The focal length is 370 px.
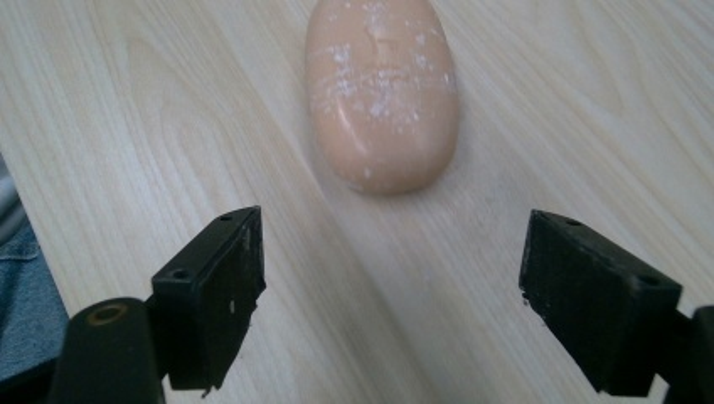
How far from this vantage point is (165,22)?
17.1cm

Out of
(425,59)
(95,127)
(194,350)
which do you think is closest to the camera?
(194,350)

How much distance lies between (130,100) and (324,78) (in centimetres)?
9.2

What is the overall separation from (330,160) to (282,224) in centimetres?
3.4

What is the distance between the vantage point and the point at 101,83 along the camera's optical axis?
16.5cm

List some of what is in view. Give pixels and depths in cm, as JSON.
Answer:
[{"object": "soap bar", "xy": [383, 93], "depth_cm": 13.4}]

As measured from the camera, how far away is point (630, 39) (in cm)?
16.5

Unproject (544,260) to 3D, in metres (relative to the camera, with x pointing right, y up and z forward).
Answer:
(0.044, -0.014, 0.085)

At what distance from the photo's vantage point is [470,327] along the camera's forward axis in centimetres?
14.0

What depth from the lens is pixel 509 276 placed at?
144mm

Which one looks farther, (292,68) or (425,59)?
(292,68)

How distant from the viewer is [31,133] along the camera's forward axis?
16.0 cm

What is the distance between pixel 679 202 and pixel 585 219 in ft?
0.13

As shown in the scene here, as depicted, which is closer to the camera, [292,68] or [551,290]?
[551,290]

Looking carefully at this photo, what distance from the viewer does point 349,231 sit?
149mm

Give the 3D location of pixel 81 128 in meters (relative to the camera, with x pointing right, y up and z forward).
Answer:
(-0.121, 0.032, 0.160)

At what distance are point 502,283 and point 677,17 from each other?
0.15 meters

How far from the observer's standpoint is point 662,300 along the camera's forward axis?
6.1cm
